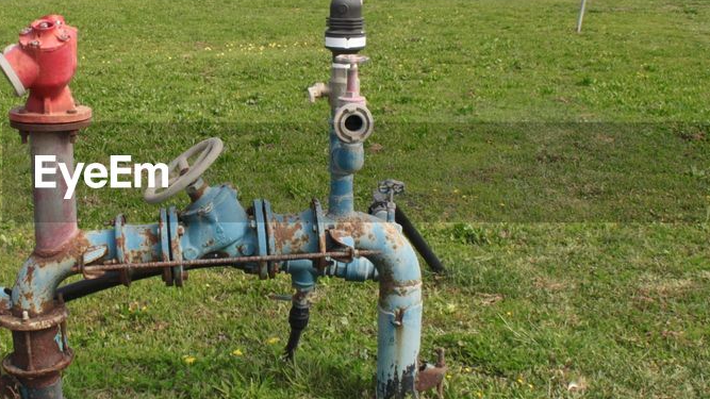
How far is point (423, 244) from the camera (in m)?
4.689
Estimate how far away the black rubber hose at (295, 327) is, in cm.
364.8
